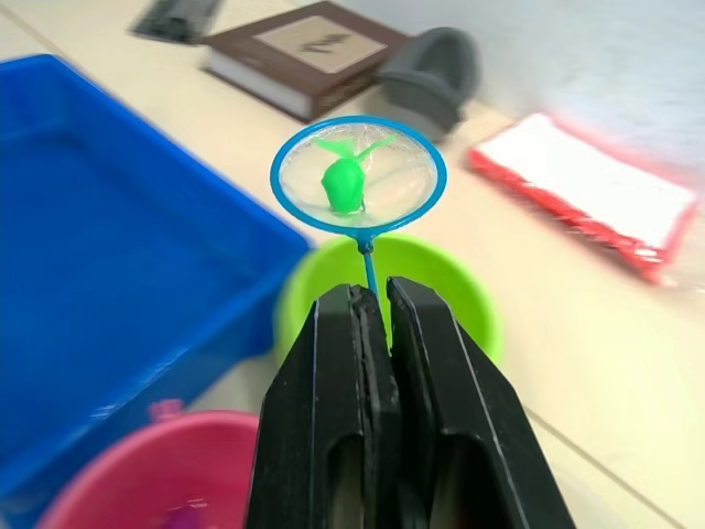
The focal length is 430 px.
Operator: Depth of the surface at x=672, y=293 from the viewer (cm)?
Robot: Approximately 38.8cm.
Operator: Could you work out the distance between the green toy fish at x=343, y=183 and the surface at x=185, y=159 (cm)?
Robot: Roughly 16.2cm.
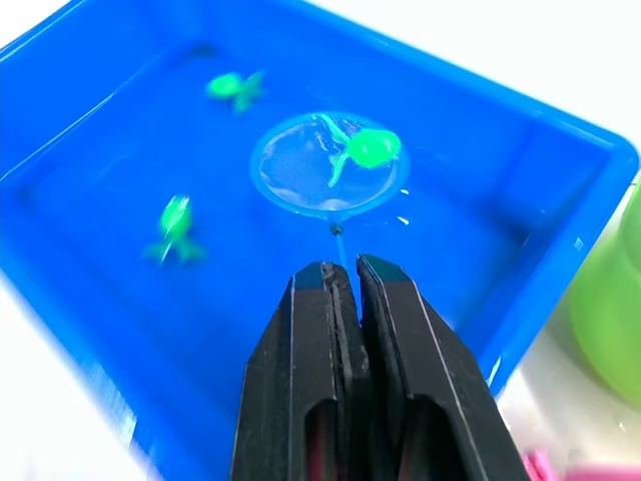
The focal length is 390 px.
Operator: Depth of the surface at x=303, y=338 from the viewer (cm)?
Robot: Approximately 6.3cm.
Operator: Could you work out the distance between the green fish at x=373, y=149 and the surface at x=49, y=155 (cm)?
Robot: Roughly 21.3cm.
